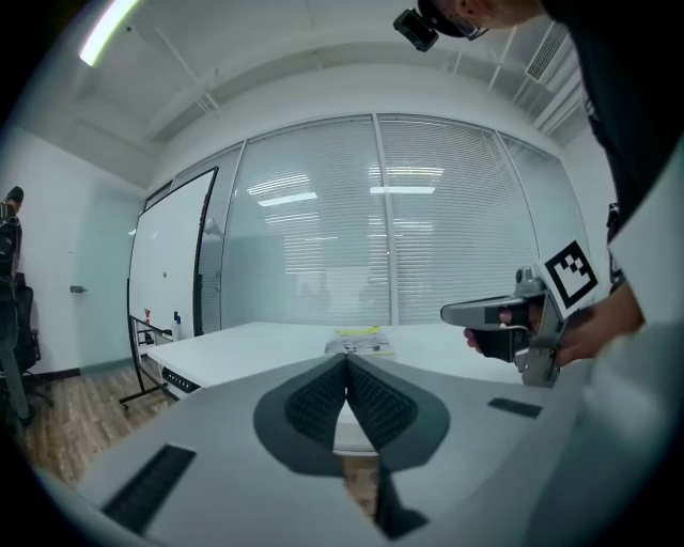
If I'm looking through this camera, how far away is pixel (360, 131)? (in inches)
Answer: Estimated at 35.7 inches.
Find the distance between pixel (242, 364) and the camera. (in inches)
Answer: About 12.7 inches from the camera.
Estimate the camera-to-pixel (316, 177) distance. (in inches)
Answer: Estimated at 35.6 inches.
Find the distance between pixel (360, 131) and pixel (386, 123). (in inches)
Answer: Best guess: 8.1 inches.
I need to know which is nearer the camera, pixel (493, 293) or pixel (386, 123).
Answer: Pixel (493, 293).
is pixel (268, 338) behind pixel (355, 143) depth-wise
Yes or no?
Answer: no
